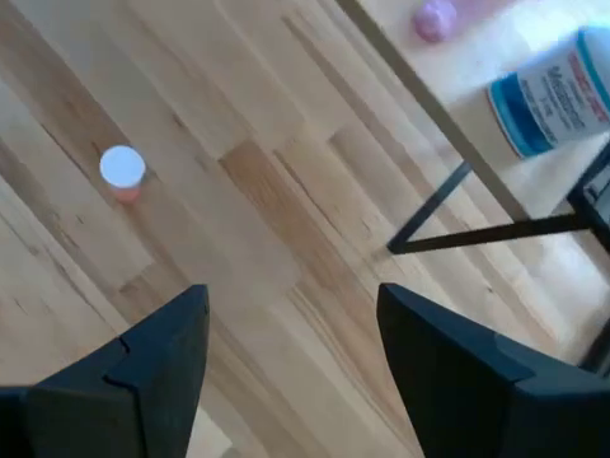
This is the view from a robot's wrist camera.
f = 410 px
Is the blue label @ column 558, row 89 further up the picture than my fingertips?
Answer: yes
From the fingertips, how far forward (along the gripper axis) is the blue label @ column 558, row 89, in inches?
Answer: about 4.3 inches
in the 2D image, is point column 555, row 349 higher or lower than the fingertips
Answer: lower
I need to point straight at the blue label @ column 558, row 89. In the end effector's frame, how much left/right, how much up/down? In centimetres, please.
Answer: right by 13.0 centimetres, then up by 5.0 centimetres
